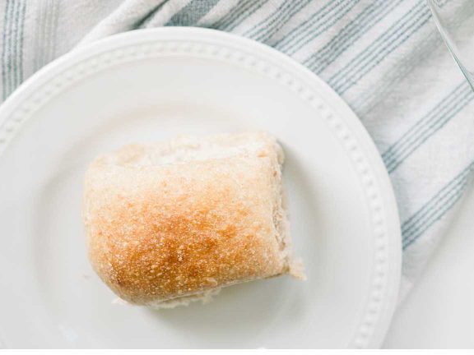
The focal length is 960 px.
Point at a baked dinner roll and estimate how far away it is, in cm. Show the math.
Pixel: (188, 217)
Edge pixels: (86, 236), (282, 200)
Size in pixels = √((282 - 86)² + (236 - 200)²) = 199 px
Real size ≈ 8.6 cm
Distance = focal length · real size / size in pixels = 960 · 8.6 / 199 = 41.5 cm
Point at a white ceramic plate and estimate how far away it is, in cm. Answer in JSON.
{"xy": [153, 105], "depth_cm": 45.0}
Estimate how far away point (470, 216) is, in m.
0.462
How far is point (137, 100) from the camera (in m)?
0.447
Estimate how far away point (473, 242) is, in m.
0.462
